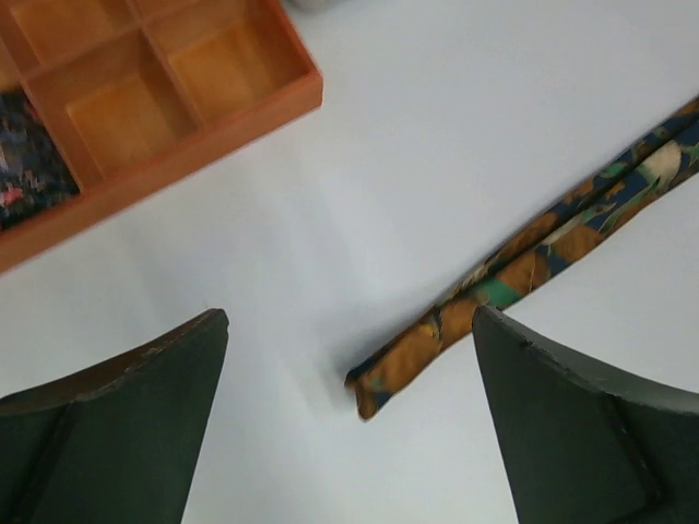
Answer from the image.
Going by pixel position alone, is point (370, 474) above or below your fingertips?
Below.
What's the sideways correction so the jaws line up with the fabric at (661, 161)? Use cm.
Right: 25.5 cm.
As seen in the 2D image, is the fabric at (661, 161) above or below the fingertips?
Above.
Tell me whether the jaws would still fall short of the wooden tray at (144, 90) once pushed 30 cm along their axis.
No.
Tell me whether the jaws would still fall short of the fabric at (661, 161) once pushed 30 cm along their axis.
No.
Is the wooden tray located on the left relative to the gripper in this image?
Yes.
